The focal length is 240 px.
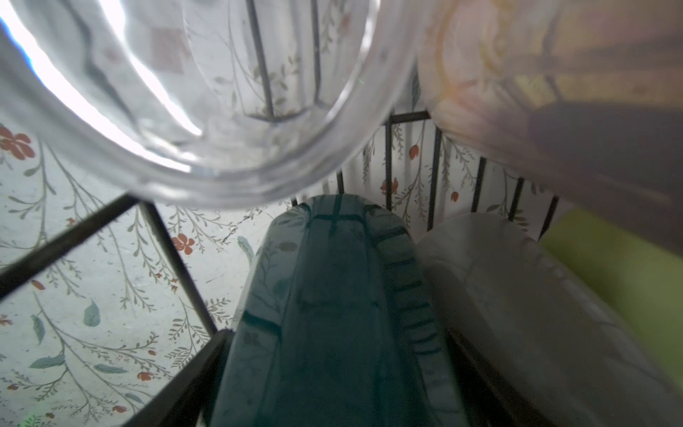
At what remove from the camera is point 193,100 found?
0.392 feet

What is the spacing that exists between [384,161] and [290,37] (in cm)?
7.7

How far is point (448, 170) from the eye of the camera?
153mm

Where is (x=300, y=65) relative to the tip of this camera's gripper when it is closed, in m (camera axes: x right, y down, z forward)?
(-0.018, -0.115, 0.022)

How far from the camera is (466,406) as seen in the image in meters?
0.068

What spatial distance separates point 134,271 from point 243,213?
0.086 m

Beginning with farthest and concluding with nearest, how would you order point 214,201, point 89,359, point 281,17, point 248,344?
point 89,359, point 214,201, point 281,17, point 248,344

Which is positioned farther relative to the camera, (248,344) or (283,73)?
(283,73)

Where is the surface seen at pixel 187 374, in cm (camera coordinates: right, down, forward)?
(-4.4, 4.5, 6.8)

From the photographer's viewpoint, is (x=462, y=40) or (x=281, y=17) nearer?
(x=462, y=40)

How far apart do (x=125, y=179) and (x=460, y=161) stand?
19.5 centimetres

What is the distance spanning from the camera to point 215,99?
12.0cm

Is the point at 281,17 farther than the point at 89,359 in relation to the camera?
No

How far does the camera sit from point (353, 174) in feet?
0.481

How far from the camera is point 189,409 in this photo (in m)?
0.060

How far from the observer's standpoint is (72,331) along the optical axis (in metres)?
0.176

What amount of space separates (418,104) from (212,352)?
0.461 ft

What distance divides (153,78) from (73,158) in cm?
6.3

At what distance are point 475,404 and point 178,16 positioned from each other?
17.3 centimetres

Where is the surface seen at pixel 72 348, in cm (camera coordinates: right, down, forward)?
(-20.7, 10.2, 18.4)

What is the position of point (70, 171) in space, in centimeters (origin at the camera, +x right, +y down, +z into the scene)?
(-14.5, -1.8, 12.8)

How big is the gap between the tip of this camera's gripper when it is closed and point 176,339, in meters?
0.170

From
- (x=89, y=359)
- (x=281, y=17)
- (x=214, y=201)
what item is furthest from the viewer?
(x=89, y=359)

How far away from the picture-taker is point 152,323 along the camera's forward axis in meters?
0.182

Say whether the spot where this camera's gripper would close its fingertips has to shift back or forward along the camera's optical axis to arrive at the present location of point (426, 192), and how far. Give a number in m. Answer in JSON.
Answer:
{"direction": "forward", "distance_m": 0.063}

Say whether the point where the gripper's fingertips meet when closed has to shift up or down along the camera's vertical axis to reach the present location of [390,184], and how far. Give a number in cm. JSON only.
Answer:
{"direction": "up", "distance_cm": 6.4}

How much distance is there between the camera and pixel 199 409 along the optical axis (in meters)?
0.064
